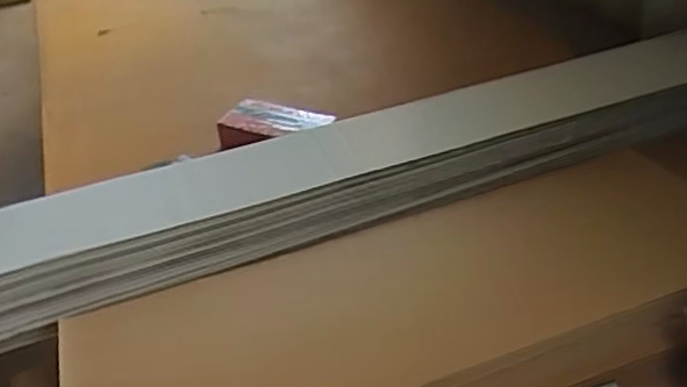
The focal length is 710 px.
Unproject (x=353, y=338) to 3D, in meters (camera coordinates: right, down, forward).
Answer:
(0.010, 0.134, 0.663)

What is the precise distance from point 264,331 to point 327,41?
0.711m

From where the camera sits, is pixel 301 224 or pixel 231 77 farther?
pixel 231 77

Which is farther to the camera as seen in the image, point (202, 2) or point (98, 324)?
point (202, 2)

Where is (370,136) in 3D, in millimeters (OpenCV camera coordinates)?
(31, -67, 831)

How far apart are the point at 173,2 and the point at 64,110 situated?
0.326 m

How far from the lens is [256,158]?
0.828m

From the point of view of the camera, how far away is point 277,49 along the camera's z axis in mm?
1252

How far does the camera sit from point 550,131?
2.813ft

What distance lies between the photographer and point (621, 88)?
904 mm

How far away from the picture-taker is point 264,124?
93.9 centimetres

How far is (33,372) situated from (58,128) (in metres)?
0.537

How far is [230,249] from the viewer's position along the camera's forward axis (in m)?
0.752

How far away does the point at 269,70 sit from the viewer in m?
1.161

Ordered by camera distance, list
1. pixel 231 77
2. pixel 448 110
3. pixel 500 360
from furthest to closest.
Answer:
pixel 231 77
pixel 448 110
pixel 500 360

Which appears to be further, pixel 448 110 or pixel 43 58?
pixel 43 58

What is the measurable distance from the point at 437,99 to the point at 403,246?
0.756 ft

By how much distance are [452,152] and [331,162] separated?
0.139m

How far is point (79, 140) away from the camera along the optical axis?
43.66 inches

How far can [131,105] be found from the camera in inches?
44.80

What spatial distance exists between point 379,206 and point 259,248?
0.142 metres

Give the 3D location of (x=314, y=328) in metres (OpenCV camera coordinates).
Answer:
(-0.027, 0.126, 0.671)

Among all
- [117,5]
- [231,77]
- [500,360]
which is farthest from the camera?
[117,5]
